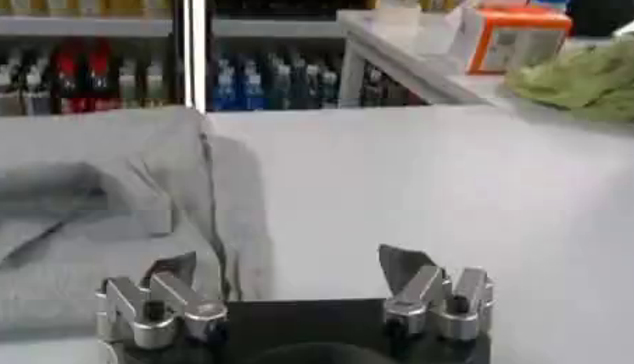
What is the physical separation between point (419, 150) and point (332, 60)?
3.346 ft

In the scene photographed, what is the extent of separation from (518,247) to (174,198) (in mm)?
244

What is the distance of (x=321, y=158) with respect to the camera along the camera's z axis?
1.352 feet

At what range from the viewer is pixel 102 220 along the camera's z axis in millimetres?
297

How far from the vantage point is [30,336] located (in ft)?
0.704

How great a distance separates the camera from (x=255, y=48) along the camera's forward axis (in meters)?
1.398

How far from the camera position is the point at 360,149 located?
1.441 feet

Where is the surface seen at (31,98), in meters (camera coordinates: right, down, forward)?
(-0.700, -0.203, 1.068)

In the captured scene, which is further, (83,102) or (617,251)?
(83,102)

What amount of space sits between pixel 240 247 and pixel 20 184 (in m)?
0.151

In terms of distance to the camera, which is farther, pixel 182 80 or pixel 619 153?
pixel 182 80

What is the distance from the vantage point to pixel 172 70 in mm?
1256

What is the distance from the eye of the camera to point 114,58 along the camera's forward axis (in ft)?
3.990

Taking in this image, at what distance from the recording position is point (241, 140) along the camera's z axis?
16.63 inches

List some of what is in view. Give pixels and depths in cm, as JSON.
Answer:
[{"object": "lime-green cloth", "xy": [589, 79], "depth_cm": 59.8}, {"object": "shirt", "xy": [23, 219], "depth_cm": 28.5}, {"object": "orange box", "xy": [504, 38], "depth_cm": 69.7}, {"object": "bare desk", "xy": [525, 219], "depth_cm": 36.8}]

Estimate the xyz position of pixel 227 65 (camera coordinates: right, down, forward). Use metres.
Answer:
(-0.263, -0.341, 1.323)

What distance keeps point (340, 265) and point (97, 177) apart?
175mm

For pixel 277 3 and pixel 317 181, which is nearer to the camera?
pixel 317 181
